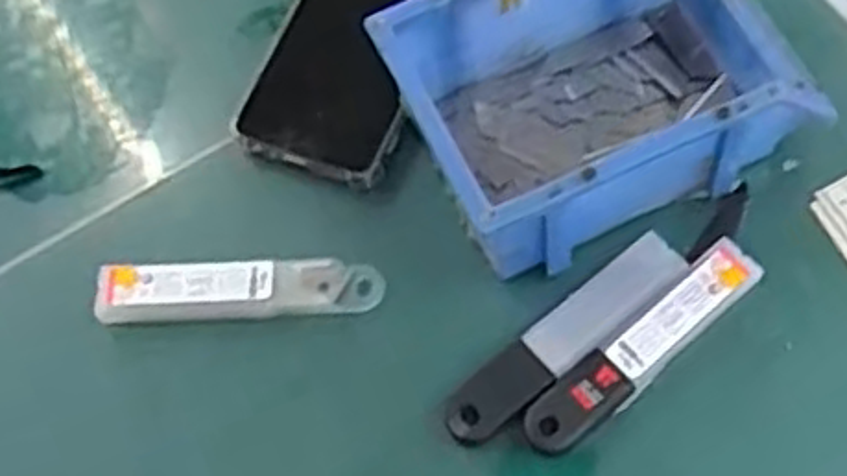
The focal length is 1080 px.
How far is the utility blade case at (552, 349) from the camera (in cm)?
47.9
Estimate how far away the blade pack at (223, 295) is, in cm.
49.2
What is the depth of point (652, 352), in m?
0.470
